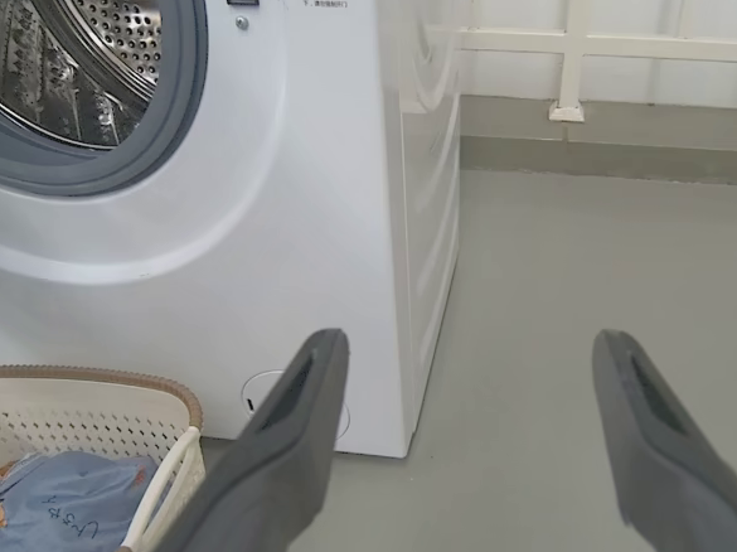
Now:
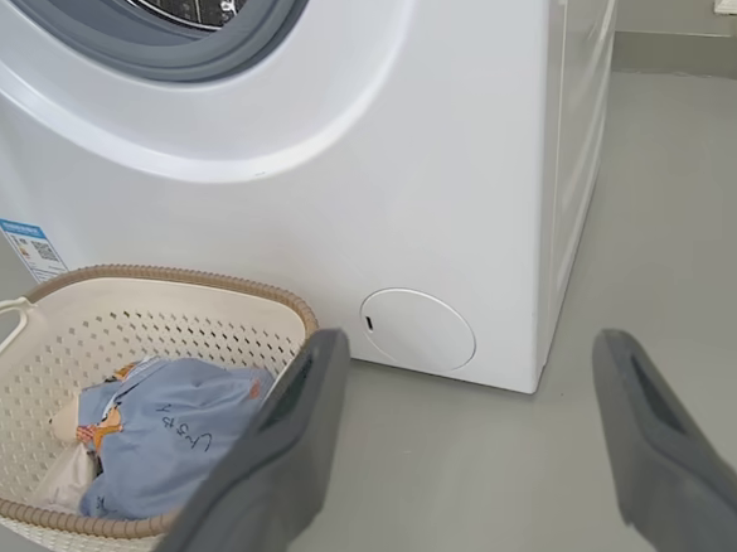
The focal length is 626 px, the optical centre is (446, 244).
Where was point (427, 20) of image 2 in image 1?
[291, 146]
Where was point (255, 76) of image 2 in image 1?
[141, 189]
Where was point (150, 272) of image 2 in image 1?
[32, 372]
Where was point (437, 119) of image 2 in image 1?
[303, 222]
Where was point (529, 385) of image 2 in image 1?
[401, 450]
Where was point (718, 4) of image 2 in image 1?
[552, 112]
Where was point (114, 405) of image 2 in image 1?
out of view
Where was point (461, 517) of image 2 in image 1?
out of view
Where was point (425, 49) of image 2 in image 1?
[290, 168]
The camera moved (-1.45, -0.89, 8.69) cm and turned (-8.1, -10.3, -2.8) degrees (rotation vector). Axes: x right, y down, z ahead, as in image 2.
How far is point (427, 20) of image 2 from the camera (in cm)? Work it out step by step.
Match in image 1: (291, 146)
Lens distortion: small
Corrected for the turn = (291, 146) rotated by (8.1, 10.3, 2.8) degrees = (411, 52)
Parallax in y = 52 - 20 = 32 px
Pixels from centre = 52 - 244 = -192 px
Depth = (focal length × move down - pixels from centre × move ahead) / parallax = (626 × (-0.89) - (-192) × 8.69) / 32 = (-557.14 - (-1668.48)) / 32 = 1111.34 / 32 = 34.7 cm
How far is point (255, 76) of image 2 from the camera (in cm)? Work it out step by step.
Match in image 1: (141, 189)
Lens distortion: small
Corrected for the turn = (141, 189) rotated by (8.1, 10.3, 2.8) degrees = (270, 93)
Parallax in y = 93 - 76 = 17 px
Pixels from centre = 93 - 244 = -151 px
Depth = (focal length × move down - pixels from centre × move ahead) / parallax = (626 × (-0.89) - (-151) × 8.69) / 17 = (-557.14 - (-1312.19)) / 17 = 755.05 / 17 = 44.4 cm
